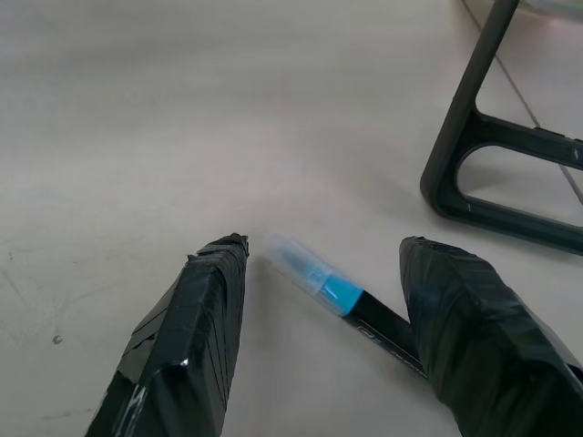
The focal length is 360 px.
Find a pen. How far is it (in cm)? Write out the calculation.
Location: (312, 273)
Opposite edges: (341, 317), (362, 288)
Size in the image = √((362 - 341)² + (317 - 288)²) = 36 px
Real size ≈ 1.0 cm
Depth = focal length × real size / size in the image = 360 × 1.0 / 36 = 10.0 cm
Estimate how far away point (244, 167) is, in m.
0.126
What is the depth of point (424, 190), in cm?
12.4
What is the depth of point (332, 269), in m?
0.110
